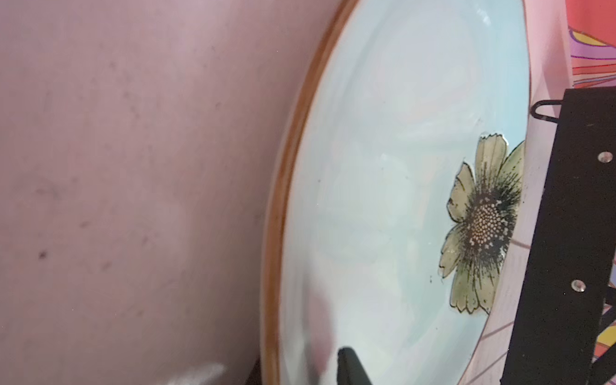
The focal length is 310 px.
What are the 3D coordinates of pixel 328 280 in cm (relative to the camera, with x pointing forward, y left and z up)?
(9.6, -0.6, -2.5)

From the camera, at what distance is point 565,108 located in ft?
0.866

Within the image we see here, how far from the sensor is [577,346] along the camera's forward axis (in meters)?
0.230

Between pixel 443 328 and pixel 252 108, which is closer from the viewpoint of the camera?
pixel 252 108

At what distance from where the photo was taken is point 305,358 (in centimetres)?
9.0

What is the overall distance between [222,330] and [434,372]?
0.135 meters

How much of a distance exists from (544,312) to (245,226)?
275mm

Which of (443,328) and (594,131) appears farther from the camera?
(594,131)

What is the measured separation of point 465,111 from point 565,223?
0.597 ft

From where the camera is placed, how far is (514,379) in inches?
9.91

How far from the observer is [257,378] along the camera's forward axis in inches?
3.11

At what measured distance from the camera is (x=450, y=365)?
179mm

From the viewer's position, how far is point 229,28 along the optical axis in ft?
0.218

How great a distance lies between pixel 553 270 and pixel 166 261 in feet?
0.961

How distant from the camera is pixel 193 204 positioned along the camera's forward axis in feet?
0.229

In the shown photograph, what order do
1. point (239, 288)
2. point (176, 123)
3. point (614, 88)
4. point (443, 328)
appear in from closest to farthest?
point (176, 123), point (239, 288), point (443, 328), point (614, 88)

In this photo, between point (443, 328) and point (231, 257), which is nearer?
point (231, 257)

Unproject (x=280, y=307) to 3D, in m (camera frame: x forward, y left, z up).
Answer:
(0.068, 0.006, -0.023)

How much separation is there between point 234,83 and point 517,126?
0.593 feet

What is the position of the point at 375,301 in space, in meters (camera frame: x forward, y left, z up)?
(0.118, -0.025, -0.039)

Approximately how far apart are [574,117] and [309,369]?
0.971 feet

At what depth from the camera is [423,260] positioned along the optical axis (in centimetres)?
14.1

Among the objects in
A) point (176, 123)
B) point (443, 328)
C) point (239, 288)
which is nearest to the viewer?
point (176, 123)
